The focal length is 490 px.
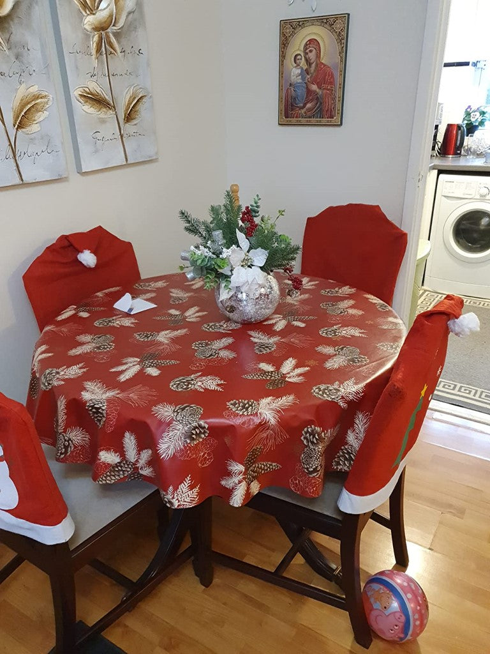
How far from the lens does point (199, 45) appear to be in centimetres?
258

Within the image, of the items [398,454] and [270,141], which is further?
[270,141]

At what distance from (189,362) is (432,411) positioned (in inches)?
64.9

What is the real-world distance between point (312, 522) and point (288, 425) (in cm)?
34

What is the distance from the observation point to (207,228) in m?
1.51

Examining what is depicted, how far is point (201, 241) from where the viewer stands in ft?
5.13

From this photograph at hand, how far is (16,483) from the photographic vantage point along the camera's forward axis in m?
1.02

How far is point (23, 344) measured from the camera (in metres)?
2.03

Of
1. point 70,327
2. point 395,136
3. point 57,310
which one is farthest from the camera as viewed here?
point 395,136

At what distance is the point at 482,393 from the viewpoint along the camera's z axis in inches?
104

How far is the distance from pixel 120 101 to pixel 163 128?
1.13 ft

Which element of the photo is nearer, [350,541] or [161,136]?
[350,541]

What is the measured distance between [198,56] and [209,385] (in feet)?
6.80

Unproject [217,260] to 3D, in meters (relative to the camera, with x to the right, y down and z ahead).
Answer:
(-0.08, -0.19, 1.42)

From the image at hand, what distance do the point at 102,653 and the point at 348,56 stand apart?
2.59 m

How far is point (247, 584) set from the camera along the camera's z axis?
5.42 ft

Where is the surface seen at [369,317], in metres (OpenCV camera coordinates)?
(0.41, -0.03, 1.63)

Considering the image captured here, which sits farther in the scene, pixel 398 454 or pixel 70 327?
pixel 70 327

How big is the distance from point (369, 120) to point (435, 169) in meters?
1.51

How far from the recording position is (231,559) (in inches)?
60.3

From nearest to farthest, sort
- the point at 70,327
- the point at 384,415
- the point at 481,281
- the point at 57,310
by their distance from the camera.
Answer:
the point at 384,415, the point at 70,327, the point at 57,310, the point at 481,281

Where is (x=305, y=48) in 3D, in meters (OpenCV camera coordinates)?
(0.30, -1.38, 2.45)

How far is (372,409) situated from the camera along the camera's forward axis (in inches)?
49.7
